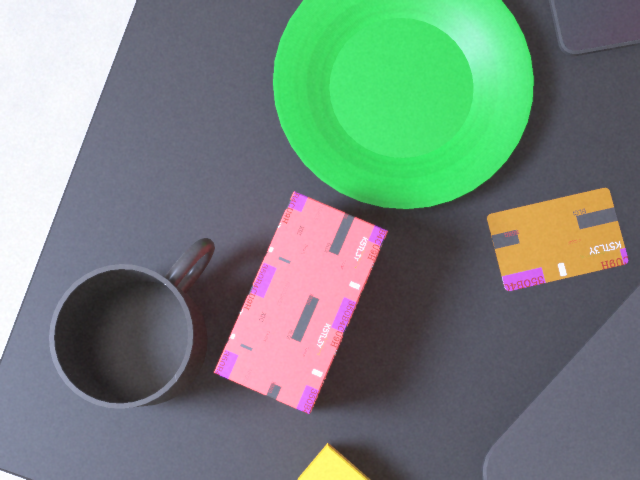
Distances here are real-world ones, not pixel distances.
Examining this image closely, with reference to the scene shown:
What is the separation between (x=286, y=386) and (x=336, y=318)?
0.050 metres

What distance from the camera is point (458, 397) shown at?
71.4 centimetres

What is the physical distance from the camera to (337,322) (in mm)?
645

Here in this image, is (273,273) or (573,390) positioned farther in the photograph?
(573,390)

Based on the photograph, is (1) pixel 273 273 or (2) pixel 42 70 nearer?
(1) pixel 273 273

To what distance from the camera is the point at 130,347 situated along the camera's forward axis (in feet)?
2.346

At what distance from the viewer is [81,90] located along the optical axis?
1.379 m

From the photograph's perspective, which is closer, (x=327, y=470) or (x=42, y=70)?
(x=327, y=470)

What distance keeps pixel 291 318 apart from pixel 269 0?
0.789 ft

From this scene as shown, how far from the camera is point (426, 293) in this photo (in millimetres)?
723

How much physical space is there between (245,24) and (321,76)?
0.067 meters

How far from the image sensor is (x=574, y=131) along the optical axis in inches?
29.04

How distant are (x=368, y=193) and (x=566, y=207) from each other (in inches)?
5.38

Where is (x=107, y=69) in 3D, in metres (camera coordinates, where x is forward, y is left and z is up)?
(1.383, 0.274, 0.220)

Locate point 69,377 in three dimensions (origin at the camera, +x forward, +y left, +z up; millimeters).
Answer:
(643, 150, -82)

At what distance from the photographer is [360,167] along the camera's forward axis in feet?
2.375

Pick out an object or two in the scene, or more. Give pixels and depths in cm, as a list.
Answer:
- plate (403, 95): 73.8 cm
- box (301, 302): 64.7 cm

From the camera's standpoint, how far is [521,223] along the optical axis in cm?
72.8
